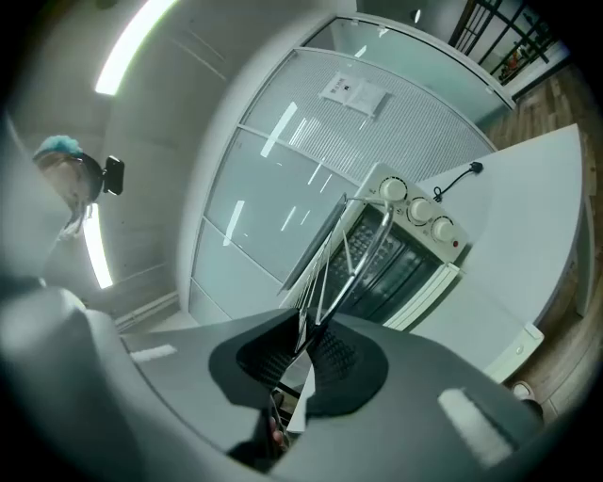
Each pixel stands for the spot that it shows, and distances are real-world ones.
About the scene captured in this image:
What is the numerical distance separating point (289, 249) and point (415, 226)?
103.3cm

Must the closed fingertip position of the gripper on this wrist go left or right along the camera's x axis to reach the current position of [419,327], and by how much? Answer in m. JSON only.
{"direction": "right", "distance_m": 0.247}

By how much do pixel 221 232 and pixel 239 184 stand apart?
1.822 ft

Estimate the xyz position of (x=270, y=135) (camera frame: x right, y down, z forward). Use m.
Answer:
(-0.281, -0.888, 1.025)

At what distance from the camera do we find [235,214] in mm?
1299

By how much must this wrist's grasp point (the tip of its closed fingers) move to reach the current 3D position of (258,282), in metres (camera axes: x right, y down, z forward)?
(-0.458, 0.385, 1.278)

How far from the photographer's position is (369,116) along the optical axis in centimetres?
77.7

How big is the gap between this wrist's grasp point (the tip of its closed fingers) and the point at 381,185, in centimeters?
23.9

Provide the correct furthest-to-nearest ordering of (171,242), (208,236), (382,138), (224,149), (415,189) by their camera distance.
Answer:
(171,242)
(208,236)
(224,149)
(382,138)
(415,189)

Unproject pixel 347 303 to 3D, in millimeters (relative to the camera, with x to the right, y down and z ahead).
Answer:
(163, 241, 500)

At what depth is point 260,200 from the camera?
118.3 cm

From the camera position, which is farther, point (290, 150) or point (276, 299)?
point (276, 299)

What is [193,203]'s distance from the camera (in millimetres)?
1462

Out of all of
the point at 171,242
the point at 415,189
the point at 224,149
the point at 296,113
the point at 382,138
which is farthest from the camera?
the point at 171,242

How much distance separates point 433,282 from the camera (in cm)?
22.4

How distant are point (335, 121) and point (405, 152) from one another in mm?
546

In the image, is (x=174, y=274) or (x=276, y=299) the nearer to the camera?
(x=276, y=299)

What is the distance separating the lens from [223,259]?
4.848ft

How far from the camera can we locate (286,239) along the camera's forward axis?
1181 millimetres

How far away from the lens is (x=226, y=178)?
1.250 metres

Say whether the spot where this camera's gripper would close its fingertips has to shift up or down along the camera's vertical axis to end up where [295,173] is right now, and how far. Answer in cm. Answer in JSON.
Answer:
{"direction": "up", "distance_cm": 56.9}

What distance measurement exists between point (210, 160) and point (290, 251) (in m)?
1.323

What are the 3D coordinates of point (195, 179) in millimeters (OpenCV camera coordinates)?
(-1295, -727, 1378)

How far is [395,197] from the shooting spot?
0.209 meters

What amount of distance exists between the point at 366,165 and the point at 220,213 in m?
1.423

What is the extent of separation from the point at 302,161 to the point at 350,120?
473mm
